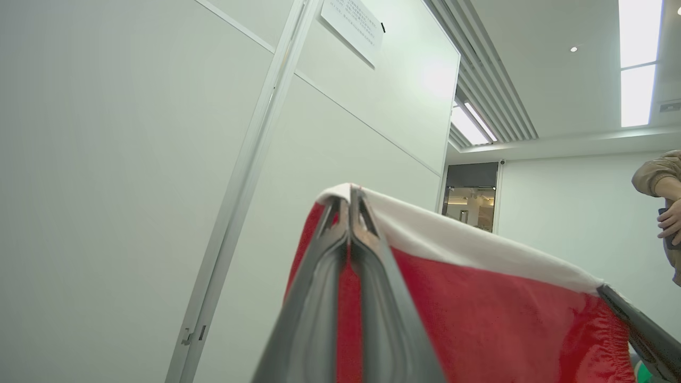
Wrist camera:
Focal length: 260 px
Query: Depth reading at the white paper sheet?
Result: 895 millimeters
